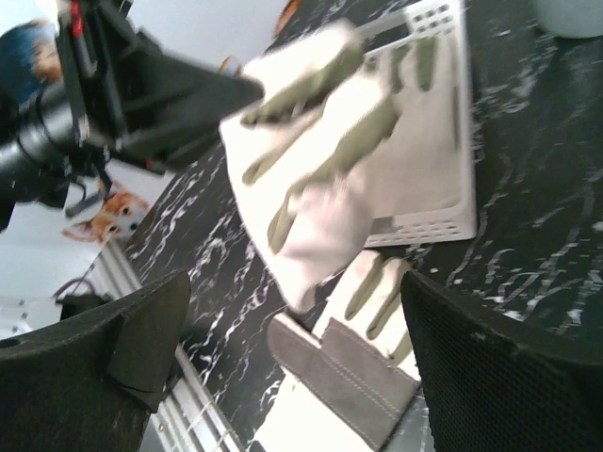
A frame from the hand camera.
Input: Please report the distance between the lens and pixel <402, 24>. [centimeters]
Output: Approximately 47.2 cm.
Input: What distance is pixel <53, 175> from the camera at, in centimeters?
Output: 25.2 cm or so.
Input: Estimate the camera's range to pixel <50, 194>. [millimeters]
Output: Close to 281 mm.
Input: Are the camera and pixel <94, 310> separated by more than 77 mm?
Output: Yes
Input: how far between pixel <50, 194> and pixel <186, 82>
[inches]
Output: 6.0 in
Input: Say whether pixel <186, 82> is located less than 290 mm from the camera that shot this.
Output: Yes
